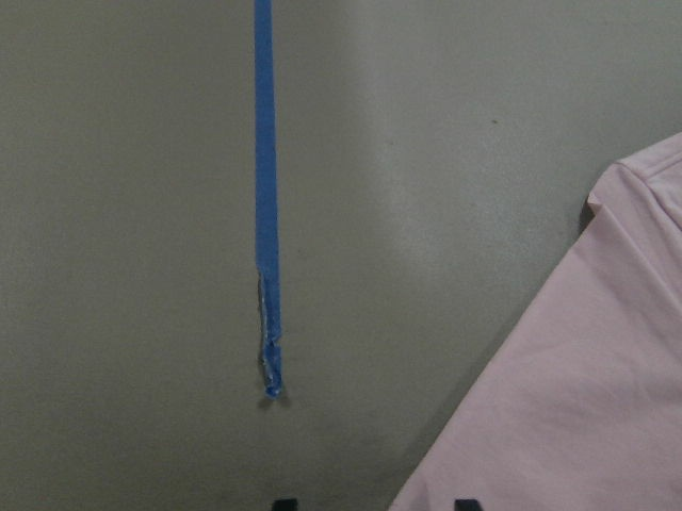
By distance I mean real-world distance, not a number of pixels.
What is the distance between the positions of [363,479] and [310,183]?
0.430 feet

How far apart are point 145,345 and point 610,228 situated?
0.211m

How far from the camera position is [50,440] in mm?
174

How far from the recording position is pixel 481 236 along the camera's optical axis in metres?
0.229

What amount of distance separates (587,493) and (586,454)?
0.045ft

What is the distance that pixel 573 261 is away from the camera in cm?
22.5

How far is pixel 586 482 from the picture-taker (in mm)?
180

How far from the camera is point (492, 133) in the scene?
261 millimetres

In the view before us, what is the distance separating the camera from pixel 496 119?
266 millimetres

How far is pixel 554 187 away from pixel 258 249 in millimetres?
149

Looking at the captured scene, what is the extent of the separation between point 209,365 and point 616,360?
165 millimetres

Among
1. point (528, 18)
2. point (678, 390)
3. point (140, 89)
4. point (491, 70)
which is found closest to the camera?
point (678, 390)

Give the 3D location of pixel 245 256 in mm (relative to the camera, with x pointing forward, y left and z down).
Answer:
(215, 42, -1)

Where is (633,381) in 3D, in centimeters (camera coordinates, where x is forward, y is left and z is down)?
(20.1, -11.8, 5.0)

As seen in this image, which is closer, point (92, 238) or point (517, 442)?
point (517, 442)

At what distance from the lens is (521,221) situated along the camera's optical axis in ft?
0.770

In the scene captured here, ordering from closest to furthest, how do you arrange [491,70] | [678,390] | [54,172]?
[678,390] < [54,172] < [491,70]

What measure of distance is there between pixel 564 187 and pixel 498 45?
106mm

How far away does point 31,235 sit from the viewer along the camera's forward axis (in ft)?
0.697

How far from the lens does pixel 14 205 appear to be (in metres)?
0.219

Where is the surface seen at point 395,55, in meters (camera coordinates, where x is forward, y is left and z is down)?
(0.284, -0.031, -0.116)

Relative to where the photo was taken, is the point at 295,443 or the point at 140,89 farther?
the point at 140,89

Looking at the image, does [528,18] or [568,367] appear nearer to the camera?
[568,367]
